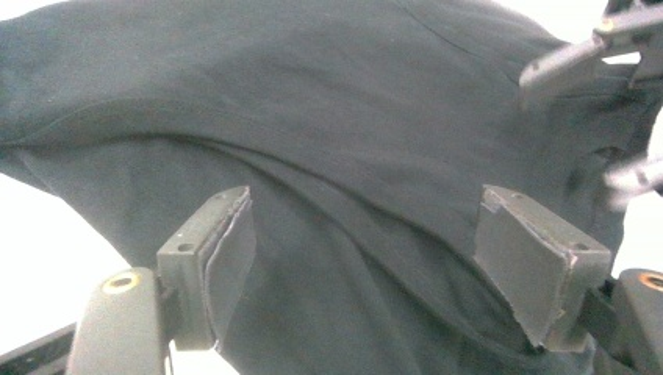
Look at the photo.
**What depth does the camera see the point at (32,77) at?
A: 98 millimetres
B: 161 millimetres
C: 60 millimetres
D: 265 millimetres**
B

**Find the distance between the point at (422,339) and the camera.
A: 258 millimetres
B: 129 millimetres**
B

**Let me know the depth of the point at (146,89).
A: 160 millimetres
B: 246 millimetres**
A

